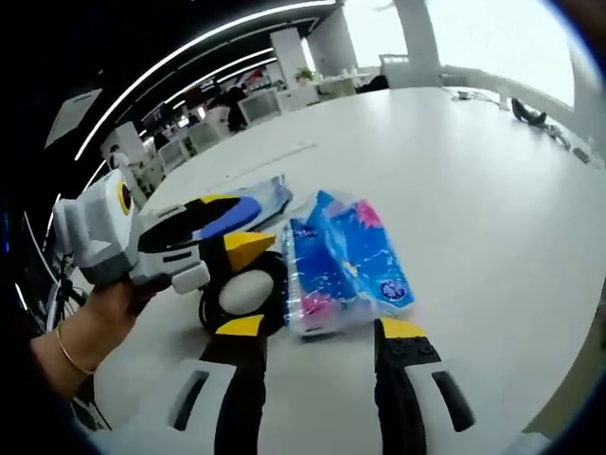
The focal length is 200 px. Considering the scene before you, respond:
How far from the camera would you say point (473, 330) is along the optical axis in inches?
4.23

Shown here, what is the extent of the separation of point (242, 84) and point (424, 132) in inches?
239.39

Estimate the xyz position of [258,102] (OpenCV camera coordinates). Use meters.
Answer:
(-0.636, -1.400, 1.806)

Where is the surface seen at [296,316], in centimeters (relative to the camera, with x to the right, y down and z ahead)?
(-1.5, 6.9, 15.1)

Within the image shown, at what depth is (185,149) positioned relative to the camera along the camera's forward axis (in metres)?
2.399

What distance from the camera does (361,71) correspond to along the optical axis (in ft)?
10.332

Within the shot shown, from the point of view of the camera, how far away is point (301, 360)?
0.448 ft

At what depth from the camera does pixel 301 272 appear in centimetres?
18.5

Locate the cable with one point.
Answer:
(241,294)

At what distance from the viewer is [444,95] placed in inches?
25.40

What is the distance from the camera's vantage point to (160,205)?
1.708 feet

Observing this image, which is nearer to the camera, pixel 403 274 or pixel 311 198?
pixel 403 274

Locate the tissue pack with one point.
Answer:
[346,261]

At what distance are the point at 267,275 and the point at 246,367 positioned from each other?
0.481ft

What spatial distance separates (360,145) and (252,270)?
0.312 meters

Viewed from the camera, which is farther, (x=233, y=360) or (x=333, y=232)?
(x=333, y=232)

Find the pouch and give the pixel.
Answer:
(241,204)

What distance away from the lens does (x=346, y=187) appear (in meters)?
0.282

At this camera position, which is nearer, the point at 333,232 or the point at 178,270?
the point at 178,270

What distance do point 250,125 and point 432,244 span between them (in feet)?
7.612
